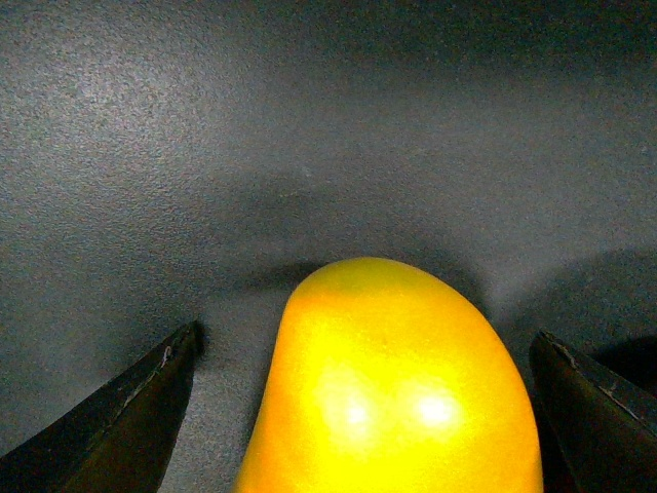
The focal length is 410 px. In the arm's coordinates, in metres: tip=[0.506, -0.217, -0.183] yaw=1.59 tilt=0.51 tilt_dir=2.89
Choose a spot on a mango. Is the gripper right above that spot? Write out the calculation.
Mango: pixel (390, 402)
Where the gripper would land: (360, 343)
Gap right in the image ≈ -0.003 m
Gap up in the image ≈ 0.000 m
Image right, in the arm's axes = (cos(yaw), sin(yaw)) = (cos(1.59), sin(1.59)) = (-0.019, 1.000)
Image up, in the arm's axes = (-sin(yaw), cos(yaw)) = (-1.000, -0.019)
Move = gap right × image right + gap up × image up = -0.003 × (-0.019, 1.000) + 0.000 × (-1.000, -0.019) = (0.000, -0.003) m
New position = tip + move = (0.506, -0.217) + (0.000, -0.003) = (0.506, -0.220) m
Distance to move = √(0.000² + (-0.003)²) = 0.003 m
Lined up (within 0.02 m)? 0.003 < 0.02, so yes
